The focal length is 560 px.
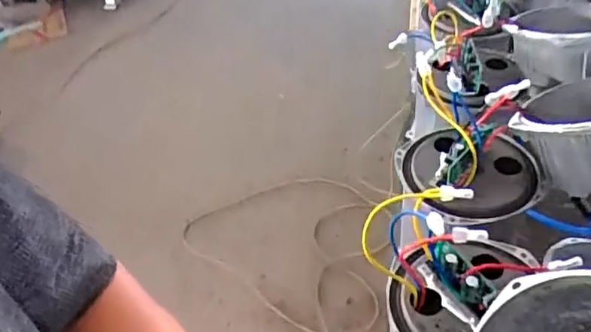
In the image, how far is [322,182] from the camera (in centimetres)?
216.0

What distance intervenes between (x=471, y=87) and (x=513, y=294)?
1.029 ft

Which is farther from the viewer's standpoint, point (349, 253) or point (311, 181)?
point (311, 181)

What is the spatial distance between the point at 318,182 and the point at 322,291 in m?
0.506

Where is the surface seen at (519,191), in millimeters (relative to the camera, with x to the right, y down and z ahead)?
(217, 25, 539)

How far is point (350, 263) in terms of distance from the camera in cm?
185.0

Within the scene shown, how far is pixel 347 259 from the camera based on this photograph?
6.082 feet

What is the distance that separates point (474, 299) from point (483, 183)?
0.147 meters

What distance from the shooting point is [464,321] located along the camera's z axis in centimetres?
43.4

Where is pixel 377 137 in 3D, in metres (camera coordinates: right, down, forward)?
(0.385, -0.132, 2.611)

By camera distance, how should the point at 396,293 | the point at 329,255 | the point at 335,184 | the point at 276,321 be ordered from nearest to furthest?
the point at 396,293
the point at 276,321
the point at 329,255
the point at 335,184

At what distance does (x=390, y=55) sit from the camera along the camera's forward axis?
2479 mm

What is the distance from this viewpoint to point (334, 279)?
1.786m

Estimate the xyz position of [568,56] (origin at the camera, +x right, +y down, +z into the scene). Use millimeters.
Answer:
(286, -115, 585)

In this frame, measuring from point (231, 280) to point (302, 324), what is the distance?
1.076 feet

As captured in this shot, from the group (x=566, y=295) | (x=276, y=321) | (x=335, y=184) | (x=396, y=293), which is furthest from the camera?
(x=335, y=184)

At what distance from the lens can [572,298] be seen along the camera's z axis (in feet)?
1.249

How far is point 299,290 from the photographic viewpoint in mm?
1788

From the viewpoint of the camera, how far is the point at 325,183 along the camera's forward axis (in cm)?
215.7

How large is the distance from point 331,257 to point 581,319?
1497mm

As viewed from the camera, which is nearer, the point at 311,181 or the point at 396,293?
the point at 396,293

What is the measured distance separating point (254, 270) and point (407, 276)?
1.428 m

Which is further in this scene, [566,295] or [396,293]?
[396,293]
